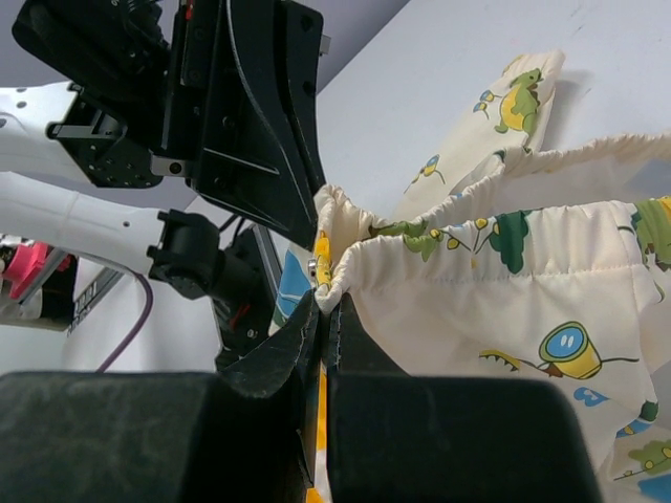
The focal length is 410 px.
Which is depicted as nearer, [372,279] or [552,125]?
[372,279]

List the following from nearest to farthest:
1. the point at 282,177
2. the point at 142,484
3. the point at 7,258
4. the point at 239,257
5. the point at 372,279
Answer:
the point at 142,484
the point at 372,279
the point at 282,177
the point at 239,257
the point at 7,258

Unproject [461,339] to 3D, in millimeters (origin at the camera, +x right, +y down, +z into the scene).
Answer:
(53, 40, 185)

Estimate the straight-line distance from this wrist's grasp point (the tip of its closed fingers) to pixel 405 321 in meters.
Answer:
0.04

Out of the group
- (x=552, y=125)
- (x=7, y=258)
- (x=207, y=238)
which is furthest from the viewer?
(x=7, y=258)

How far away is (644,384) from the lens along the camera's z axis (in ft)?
0.57

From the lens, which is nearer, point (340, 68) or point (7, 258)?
point (340, 68)

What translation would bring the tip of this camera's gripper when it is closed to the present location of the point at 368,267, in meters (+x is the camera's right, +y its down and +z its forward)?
(0.014, -0.012, 0.006)

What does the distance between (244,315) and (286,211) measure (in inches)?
15.42

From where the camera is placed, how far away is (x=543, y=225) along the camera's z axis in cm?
17.5

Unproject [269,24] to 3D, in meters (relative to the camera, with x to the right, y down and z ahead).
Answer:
(-0.034, -0.102, 0.186)

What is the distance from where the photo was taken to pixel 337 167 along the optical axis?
1.892ft

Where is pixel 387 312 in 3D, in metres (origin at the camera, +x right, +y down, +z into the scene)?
(0.017, 0.026, 0.168)

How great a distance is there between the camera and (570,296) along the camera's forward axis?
17.3cm

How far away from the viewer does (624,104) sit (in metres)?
0.35

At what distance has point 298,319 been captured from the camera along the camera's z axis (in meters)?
0.11

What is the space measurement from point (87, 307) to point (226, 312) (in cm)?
57.8

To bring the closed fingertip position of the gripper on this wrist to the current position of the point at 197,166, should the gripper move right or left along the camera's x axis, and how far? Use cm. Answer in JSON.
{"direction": "left", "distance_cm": 6.5}

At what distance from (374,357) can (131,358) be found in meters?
0.76

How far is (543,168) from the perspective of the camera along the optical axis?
21.8cm

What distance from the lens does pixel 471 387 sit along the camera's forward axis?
0.107 feet

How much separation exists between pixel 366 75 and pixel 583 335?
0.55 m

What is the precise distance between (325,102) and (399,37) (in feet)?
0.49

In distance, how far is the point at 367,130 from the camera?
0.57m

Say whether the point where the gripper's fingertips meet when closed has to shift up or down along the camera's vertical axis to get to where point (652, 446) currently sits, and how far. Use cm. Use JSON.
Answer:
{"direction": "down", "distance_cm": 9.3}

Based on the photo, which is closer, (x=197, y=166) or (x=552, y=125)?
(x=197, y=166)

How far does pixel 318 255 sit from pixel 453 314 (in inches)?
2.73
